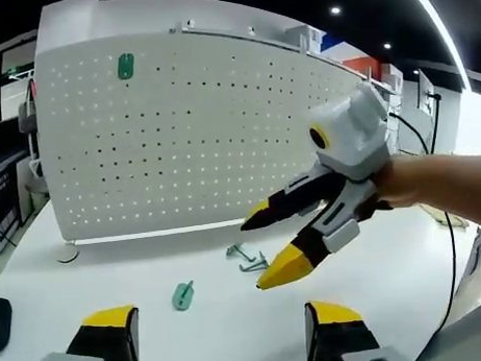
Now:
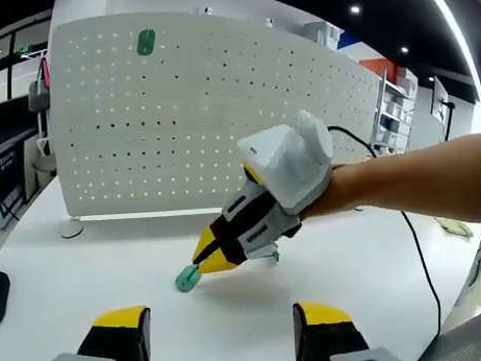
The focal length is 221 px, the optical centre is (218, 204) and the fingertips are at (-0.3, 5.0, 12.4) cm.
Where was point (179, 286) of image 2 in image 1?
[177, 305]
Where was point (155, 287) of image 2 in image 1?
[153, 306]
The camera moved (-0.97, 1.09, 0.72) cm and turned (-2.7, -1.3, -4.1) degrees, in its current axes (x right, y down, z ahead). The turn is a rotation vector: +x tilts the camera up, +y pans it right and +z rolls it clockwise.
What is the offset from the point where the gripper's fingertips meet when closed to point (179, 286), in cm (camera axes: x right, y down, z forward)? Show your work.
Match in image 1: (177, 305)
Lens distortion: too large to triangulate
Depth by eye ≈ 26.8 cm
Right of the camera ≈ -5.0 cm
Down from the camera ≈ 10.5 cm
From the fingertips = (right, down, depth) - fingertips = (-5.0, 10.5, 26.8) - (-0.3, 5.0, 12.4) = (-4.7, 5.5, 14.4) cm
Between the fingers? no
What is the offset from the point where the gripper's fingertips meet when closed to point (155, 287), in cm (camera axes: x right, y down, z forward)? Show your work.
Match in image 1: (153, 306)
Lens distortion: too large to triangulate
Depth by eye ≈ 26.9 cm
Right of the camera ≈ -8.3 cm
Down from the camera ≈ 10.9 cm
From the fingertips = (right, down, depth) - fingertips = (-8.3, 10.9, 26.9) - (-0.3, 5.0, 12.4) = (-8.0, 5.9, 14.5) cm
Between the fingers? no
